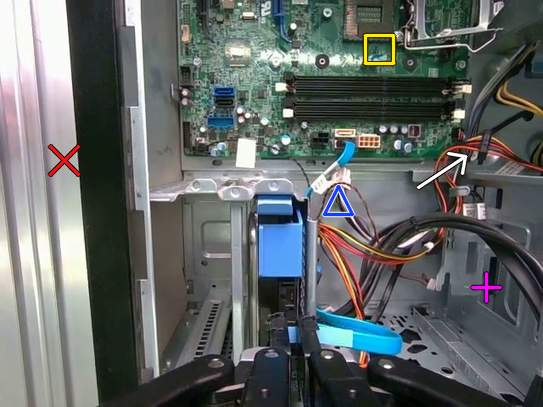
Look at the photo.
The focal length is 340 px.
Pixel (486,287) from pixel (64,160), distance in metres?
0.419 m.
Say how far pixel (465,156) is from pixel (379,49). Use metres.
0.117 m.
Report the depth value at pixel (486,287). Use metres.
0.318 m.
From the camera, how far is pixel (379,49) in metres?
0.286 m.
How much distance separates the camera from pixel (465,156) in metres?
0.285 m.
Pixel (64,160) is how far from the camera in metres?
0.313 m.
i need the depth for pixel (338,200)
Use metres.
0.299 m.
